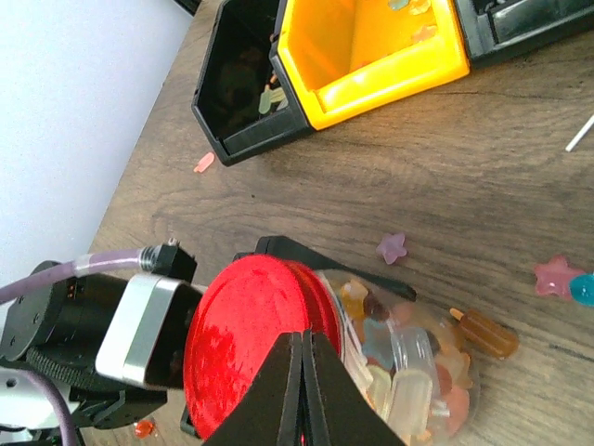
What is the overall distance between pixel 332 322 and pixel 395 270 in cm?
14.1

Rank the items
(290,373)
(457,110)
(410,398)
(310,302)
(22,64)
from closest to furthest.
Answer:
(290,373) < (310,302) < (410,398) < (457,110) < (22,64)

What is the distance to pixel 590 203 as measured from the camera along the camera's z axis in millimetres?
177

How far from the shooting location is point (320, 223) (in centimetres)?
29.5

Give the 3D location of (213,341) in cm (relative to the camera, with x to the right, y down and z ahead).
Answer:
(-2.9, 4.2, 12.7)

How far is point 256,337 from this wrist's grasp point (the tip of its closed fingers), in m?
0.02

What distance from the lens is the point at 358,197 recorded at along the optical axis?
0.910 feet

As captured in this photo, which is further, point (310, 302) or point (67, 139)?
point (67, 139)

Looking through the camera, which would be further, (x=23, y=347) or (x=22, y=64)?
(x=22, y=64)

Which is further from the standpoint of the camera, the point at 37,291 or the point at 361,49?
the point at 361,49

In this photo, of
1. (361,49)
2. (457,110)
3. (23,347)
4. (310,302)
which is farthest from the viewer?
(361,49)

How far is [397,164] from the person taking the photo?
0.26 m

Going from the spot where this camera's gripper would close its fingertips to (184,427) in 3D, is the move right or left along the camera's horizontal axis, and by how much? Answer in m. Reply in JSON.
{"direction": "left", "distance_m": 0.058}

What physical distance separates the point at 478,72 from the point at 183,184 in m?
0.37

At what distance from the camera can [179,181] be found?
49.8 cm

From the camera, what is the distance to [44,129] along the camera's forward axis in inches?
24.73

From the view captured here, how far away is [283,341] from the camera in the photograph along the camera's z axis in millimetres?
85

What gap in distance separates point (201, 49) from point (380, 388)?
0.63 metres

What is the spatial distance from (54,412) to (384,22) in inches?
15.34

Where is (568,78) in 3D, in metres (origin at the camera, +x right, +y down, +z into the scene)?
(0.155, -0.082, 0.203)

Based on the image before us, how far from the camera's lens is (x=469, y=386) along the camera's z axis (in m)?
0.17

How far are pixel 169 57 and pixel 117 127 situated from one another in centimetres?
18.9

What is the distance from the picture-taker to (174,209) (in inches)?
18.90

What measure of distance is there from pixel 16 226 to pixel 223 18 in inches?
20.48

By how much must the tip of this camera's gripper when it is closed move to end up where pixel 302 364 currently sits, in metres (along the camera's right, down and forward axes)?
(0.000, -0.004, -0.017)

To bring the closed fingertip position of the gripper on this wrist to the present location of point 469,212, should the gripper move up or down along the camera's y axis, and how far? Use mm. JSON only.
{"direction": "up", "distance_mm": 41}

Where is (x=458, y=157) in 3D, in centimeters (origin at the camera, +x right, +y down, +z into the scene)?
(10.6, -4.2, 23.2)
